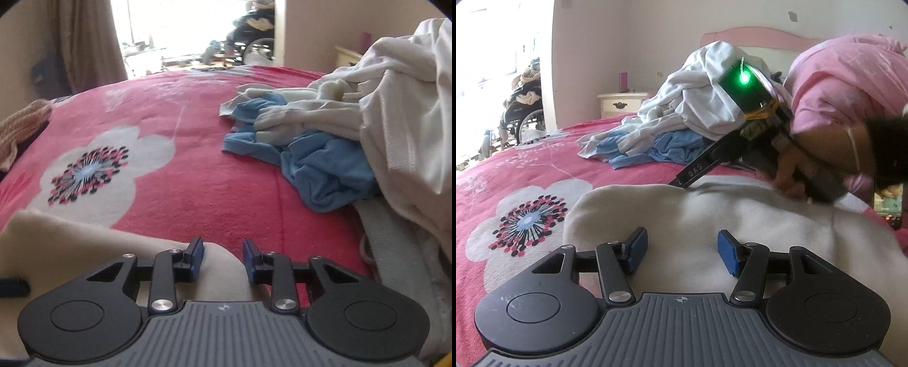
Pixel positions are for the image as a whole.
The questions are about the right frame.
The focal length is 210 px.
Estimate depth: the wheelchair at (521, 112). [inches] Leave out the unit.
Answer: 58.8
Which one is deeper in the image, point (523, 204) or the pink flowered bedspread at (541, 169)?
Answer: pink flowered bedspread at (541, 169)
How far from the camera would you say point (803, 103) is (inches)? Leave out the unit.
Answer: 12.3
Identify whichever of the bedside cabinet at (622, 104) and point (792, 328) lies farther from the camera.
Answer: bedside cabinet at (622, 104)
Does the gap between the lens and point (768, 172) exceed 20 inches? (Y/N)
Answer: N
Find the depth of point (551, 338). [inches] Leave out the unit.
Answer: 1.4
